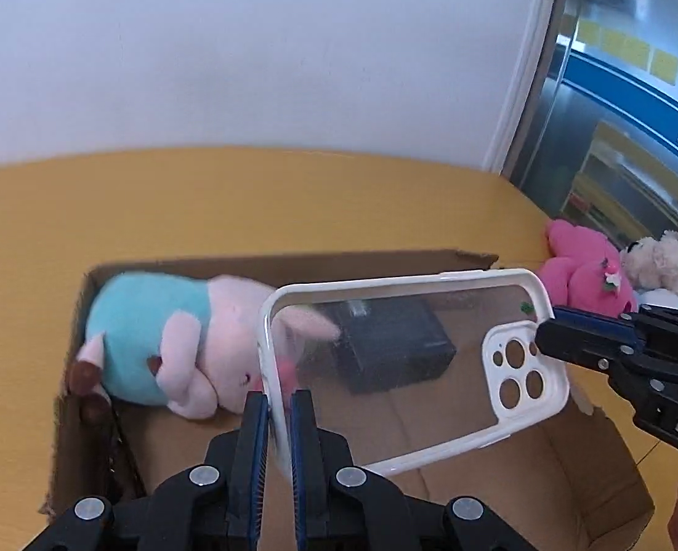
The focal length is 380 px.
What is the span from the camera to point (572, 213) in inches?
33.82

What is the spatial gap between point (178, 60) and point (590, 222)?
98.8cm

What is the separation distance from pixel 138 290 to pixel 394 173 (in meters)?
0.634

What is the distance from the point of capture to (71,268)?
36.4 centimetres

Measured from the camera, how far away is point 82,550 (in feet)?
0.138

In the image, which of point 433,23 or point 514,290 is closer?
point 514,290

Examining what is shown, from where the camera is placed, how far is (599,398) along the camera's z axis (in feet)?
1.320

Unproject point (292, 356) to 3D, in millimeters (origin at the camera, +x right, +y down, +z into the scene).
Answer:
(-17, 30, 136)

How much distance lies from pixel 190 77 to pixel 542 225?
2.641 feet

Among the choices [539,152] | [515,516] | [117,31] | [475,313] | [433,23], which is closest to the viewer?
[475,313]

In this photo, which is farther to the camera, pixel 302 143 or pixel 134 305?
pixel 302 143

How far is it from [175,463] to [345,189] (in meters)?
0.528

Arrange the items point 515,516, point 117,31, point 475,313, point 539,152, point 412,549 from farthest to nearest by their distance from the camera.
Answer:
point 539,152 → point 117,31 → point 515,516 → point 475,313 → point 412,549

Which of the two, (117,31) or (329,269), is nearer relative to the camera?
(329,269)

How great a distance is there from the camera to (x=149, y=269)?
28.2 cm

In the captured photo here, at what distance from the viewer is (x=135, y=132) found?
24.50 inches

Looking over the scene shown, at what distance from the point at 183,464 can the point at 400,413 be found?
0.185m

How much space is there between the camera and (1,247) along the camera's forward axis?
355 millimetres

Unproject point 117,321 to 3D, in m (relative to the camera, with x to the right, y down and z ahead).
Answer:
(-0.139, 0.028, 0.210)

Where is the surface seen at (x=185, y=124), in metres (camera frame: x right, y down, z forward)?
(-0.287, -0.300, 0.654)

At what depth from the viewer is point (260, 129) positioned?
720mm

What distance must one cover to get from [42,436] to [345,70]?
77.1 cm

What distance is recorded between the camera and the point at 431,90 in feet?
2.552
